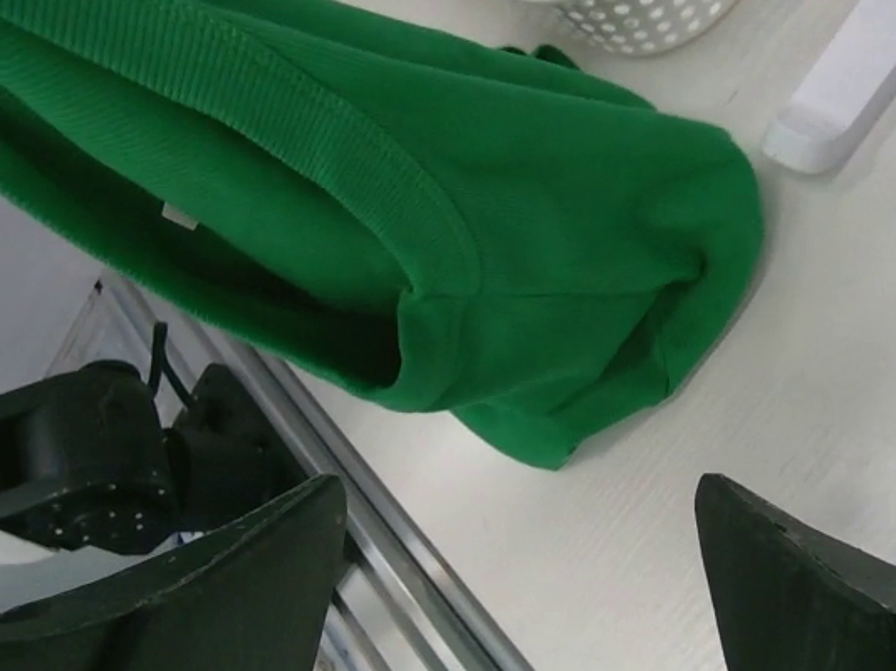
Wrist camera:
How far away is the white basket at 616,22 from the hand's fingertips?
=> 9.4 inches
